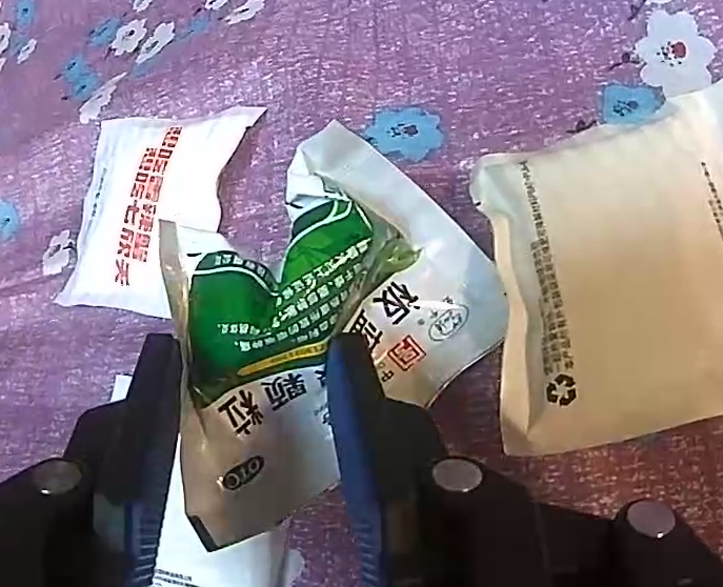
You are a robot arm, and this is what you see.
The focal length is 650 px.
(1) Give me the depth of pixel 673,122. Roughly is fine.
Solution: In this image, the depth of pixel 673,122 is roughly 139 mm.
(2) in the picture how much farther away pixel 262,92 is than pixel 605,94
Roughly is fine.
Solution: The front-to-back separation from pixel 605,94 back to pixel 262,92 is 58 mm.
(3) What distance is pixel 602,42 from the camera at? Roughly is fine.
Solution: In camera coordinates, pixel 602,42 has a depth of 160 mm.
(4) Camera distance of pixel 611,311? Roughly is fine.
Solution: Seen from the camera, pixel 611,311 lies at a depth of 129 mm.
(5) Is pixel 434,234 or pixel 593,524 the nearer one?
Solution: Of pixel 593,524 and pixel 434,234, the one nearer the lens is pixel 593,524.
(6) Find the real distance, not the image one, between pixel 673,122 and pixel 611,311. Roughly is fine.
Solution: Going straight from pixel 673,122 to pixel 611,311 covers 50 mm.
